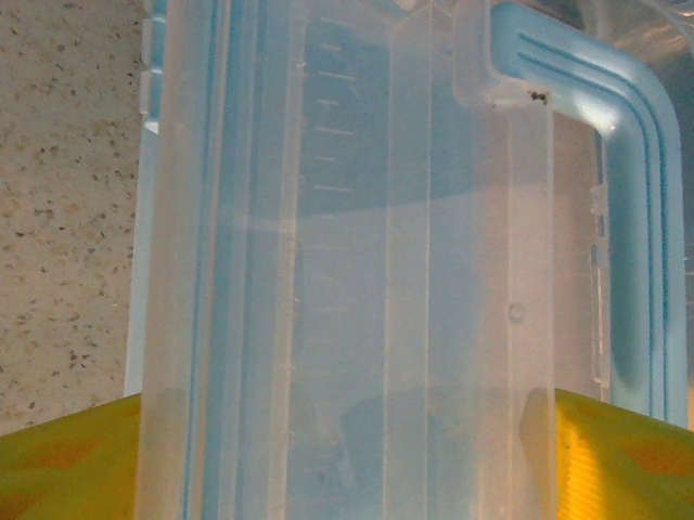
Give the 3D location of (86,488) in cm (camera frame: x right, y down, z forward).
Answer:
(-3.8, 3.3, 6.0)

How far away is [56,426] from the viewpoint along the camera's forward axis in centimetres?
7.3

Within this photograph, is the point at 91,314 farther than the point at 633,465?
Yes

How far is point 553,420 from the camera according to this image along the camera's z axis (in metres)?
0.08

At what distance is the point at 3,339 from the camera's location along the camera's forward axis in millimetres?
147

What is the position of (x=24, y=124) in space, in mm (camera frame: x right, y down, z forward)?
(-119, -50, 154)

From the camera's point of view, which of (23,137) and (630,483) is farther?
(23,137)

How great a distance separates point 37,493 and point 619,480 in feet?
0.26

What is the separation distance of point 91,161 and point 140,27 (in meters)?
0.07

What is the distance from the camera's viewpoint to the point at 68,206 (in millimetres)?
162

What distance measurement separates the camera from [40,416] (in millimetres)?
153

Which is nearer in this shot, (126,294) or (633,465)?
(633,465)

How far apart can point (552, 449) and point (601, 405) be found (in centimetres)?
1.3

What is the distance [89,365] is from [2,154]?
84 millimetres

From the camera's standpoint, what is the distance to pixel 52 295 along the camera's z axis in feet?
0.52

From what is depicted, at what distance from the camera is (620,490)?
0.06 metres

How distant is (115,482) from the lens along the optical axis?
0.220ft
